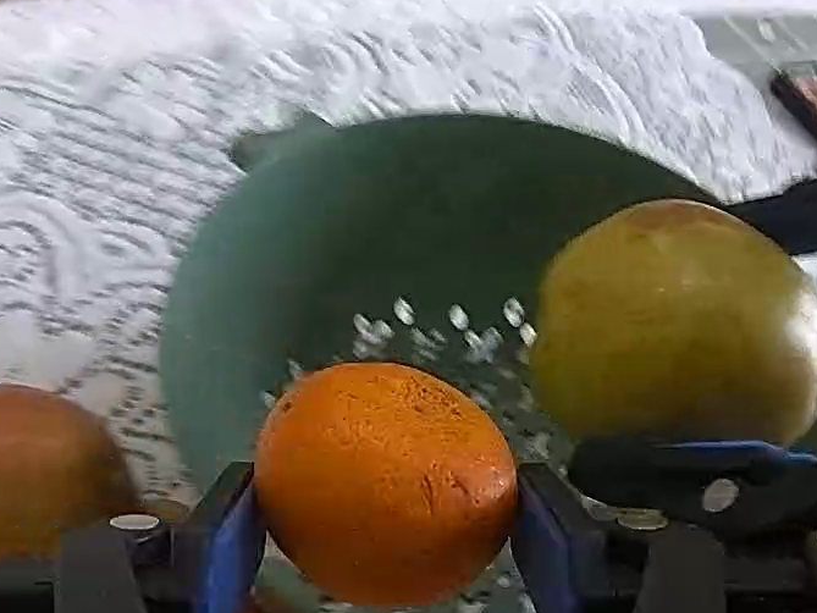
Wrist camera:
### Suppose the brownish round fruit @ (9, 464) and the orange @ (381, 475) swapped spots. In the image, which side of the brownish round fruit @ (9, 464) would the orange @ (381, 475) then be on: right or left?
left

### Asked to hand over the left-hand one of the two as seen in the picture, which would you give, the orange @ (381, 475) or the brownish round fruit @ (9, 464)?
the brownish round fruit

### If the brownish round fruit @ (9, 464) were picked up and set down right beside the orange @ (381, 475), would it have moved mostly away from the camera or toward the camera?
toward the camera

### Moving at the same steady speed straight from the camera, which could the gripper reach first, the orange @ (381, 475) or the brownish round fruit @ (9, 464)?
the orange

